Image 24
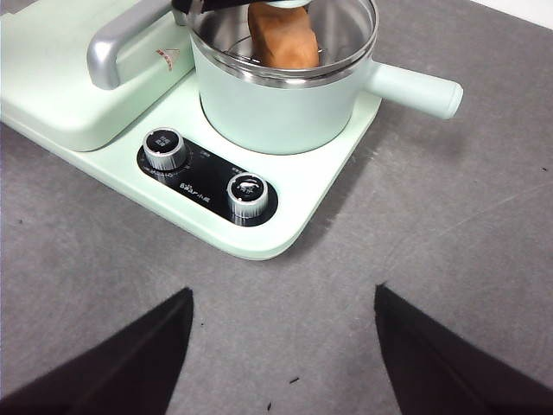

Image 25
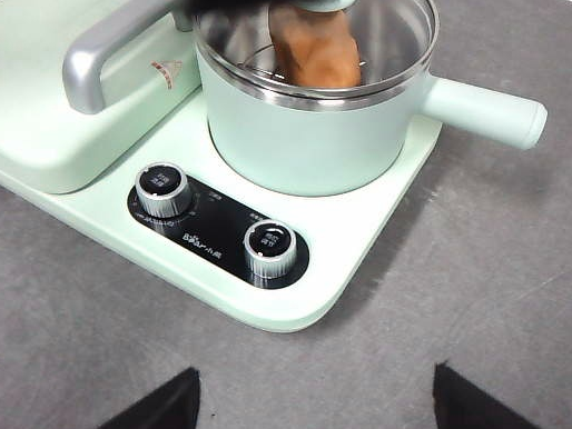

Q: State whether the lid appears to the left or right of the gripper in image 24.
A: left
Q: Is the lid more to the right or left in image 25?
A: right
